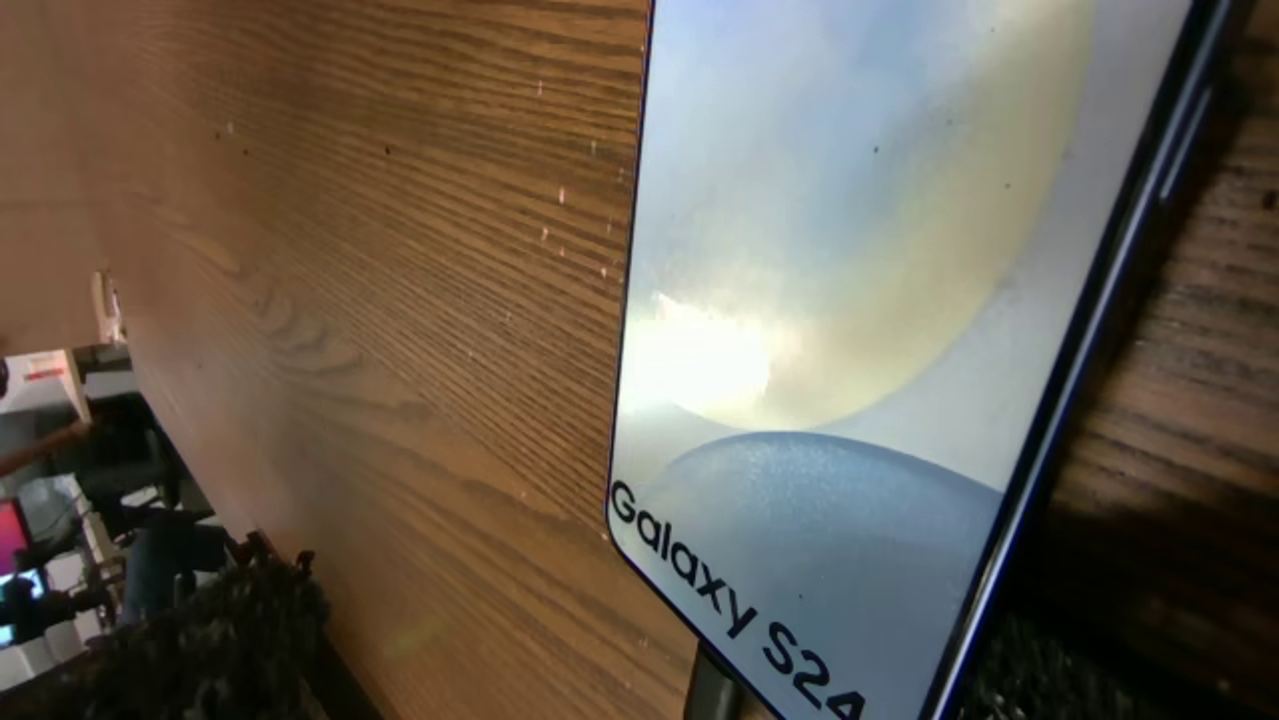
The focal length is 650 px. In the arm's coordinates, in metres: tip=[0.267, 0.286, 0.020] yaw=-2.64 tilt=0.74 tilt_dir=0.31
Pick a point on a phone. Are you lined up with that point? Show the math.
Phone: pixel (912, 157)
Where the gripper would land if lowered straight down: (724, 531)
Gap right in the picture ≈ 0.024 m
Gap up in the picture ≈ 0.061 m
Picture right, in the arm's axes = (cos(yaw), sin(yaw)) = (cos(-2.64), sin(-2.64)) = (-0.877, -0.481)
Picture up, in the arm's axes = (-sin(yaw), cos(yaw)) = (0.481, -0.877)
Move = gap right × picture right + gap up × picture up = 0.024 × (-0.877, -0.481) + 0.061 × (0.481, -0.877) = (0.008, -0.065) m
New position = tip + move = (0.267, 0.286) + (0.008, -0.065) = (0.275, 0.221) m
Length of the move = √(0.008² + (-0.065)²) = 0.065 m
Lined up (within 0.02 m)? 0.065 ≥ 0.02, so no
